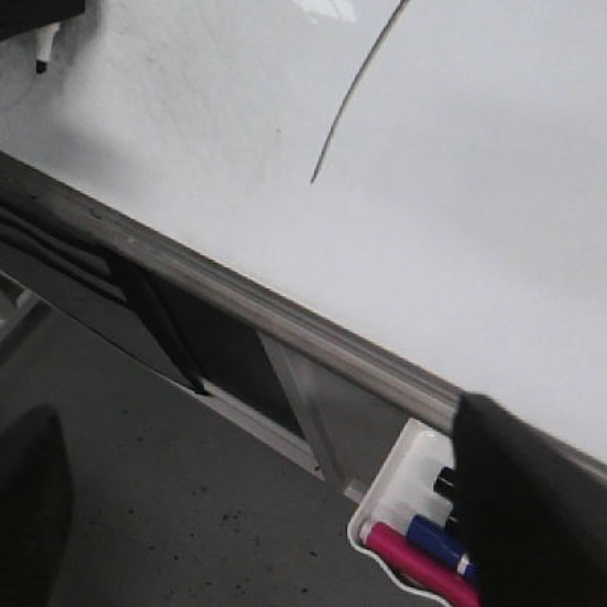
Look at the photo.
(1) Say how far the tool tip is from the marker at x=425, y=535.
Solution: Distance from the claw tips to the marker at x=425, y=535 is estimated at 31.8 cm.
